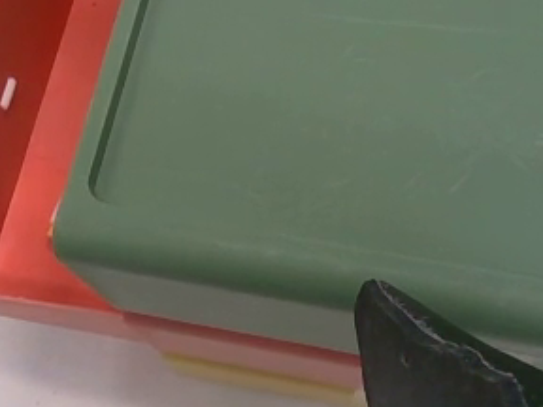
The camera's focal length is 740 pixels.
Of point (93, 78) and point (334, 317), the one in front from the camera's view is point (334, 317).
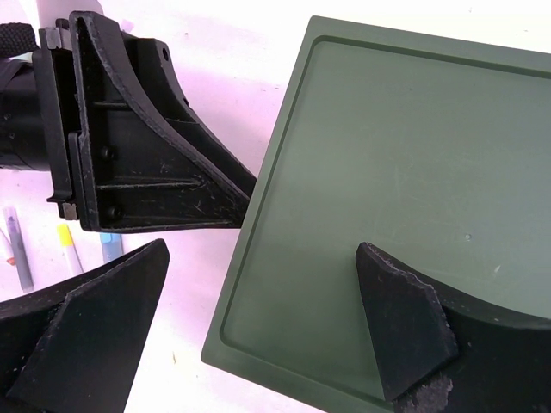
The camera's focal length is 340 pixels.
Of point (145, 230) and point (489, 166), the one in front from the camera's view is point (489, 166).
